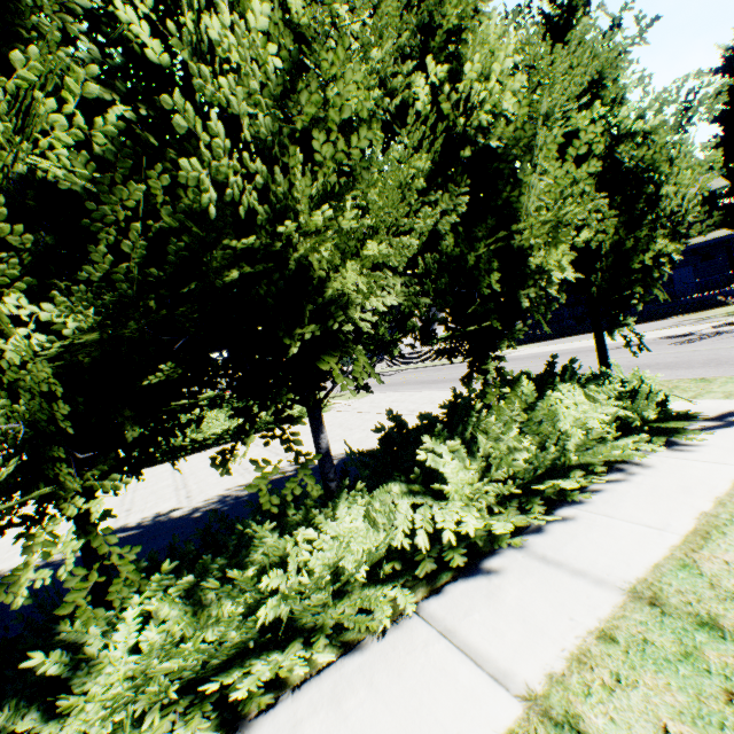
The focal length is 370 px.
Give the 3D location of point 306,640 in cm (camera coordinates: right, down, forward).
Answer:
(-49, 223, 299)

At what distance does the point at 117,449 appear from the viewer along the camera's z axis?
88.7 inches

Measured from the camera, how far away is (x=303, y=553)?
3.08m

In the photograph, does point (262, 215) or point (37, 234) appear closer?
point (262, 215)

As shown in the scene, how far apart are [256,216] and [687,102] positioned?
6.30 meters

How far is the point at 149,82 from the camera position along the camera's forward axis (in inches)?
111

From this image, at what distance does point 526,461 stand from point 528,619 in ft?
5.35

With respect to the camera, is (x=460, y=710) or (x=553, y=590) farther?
(x=553, y=590)

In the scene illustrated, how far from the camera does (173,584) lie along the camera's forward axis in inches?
112

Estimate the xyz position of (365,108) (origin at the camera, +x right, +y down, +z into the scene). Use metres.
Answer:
(-0.01, -1.49, 2.11)

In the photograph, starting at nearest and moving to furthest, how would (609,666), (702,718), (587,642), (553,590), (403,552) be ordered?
(702,718) < (609,666) < (587,642) < (553,590) < (403,552)

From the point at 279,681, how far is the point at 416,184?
163 inches

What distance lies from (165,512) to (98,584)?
568cm

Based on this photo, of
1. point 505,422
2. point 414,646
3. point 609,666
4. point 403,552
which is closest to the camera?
point 609,666

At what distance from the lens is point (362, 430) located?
11.3 meters

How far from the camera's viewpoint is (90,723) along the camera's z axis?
2217 mm

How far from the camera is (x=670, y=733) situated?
1859mm

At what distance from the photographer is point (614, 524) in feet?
12.0

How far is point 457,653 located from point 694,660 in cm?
141

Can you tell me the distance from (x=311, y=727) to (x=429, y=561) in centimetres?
145

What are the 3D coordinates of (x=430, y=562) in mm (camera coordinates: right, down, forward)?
(572, 1759, 3301)

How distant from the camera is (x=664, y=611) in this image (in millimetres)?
2553

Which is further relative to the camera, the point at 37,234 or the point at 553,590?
the point at 553,590
